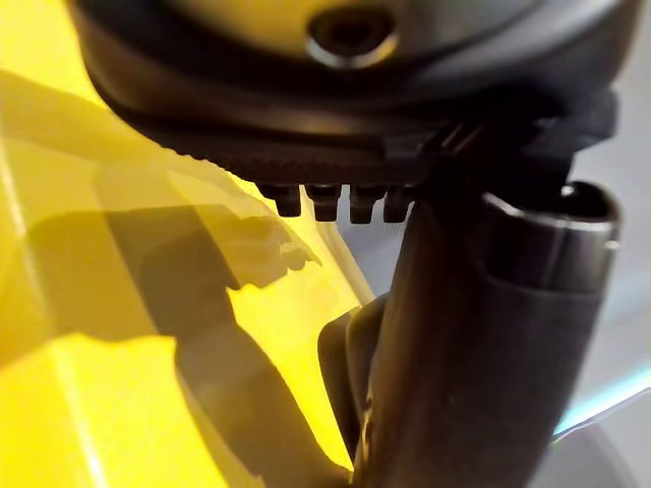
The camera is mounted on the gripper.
[request] How much distance separates the camera from the surface at <326, 376>?
[reply] 11.7 cm
[request] The surface at <66, 60> or the surface at <134, 341>, farther from camera?
[reply] the surface at <66, 60>
[request] What's the camera depth reading for the surface at <383, 349>?
[reply] 6.8 cm
[request] What's the 3D distance the surface at <401, 313> to the surface at <326, 376>?
[reply] 6.8 cm
[request] Tell me the distance from the viewpoint to the surface at <401, 313>.
[reply] 6.1 cm
[request] Can you estimate how far the surface at <134, 341> is from the surface at <379, 180>?
[reply] 6.2 cm
[request] the depth at the surface at <144, 411>?
[reply] 6.0 cm
[request] Estimate the true distance between the surface at <66, 60> and the surface at <144, 411>.
[reply] 11.4 cm
